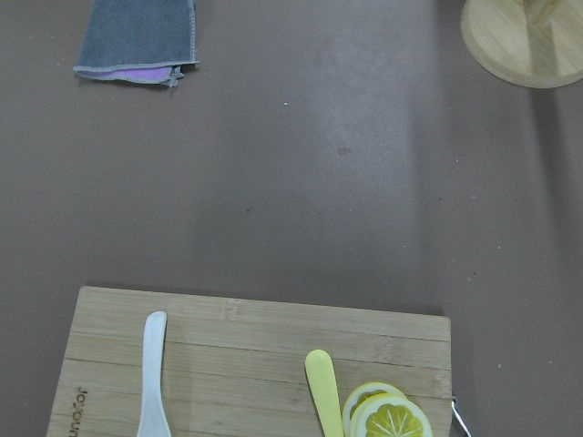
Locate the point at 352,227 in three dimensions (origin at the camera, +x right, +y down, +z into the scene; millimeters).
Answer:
(56, 9, 399)

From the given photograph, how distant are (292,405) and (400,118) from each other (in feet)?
0.950

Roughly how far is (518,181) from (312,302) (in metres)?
0.228

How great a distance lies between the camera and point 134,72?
45.9cm

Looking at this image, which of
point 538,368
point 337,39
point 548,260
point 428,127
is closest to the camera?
point 538,368

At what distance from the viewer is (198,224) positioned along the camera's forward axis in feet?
1.348

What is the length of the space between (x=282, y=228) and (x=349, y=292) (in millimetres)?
87

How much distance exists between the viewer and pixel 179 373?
0.355 metres

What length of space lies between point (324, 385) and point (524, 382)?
16.8 cm

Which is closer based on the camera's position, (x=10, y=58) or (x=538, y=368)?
(x=538, y=368)

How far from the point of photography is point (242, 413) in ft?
1.124

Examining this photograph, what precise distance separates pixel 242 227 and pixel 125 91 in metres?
0.207

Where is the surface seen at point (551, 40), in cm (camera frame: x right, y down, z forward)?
(26.6, -18.2, 43.0)

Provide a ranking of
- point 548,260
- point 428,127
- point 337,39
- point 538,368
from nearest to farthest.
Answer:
point 538,368
point 548,260
point 428,127
point 337,39

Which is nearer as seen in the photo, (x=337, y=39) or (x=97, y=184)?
(x=97, y=184)

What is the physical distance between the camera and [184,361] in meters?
0.358

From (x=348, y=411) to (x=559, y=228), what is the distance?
252mm

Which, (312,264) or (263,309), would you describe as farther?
(312,264)

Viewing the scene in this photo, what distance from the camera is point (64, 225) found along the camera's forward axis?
420mm

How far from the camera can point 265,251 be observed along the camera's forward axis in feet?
1.306

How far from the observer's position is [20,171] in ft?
1.446

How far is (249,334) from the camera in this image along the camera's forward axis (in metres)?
0.361

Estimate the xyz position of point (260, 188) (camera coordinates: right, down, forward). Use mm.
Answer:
(-31, -29, 418)
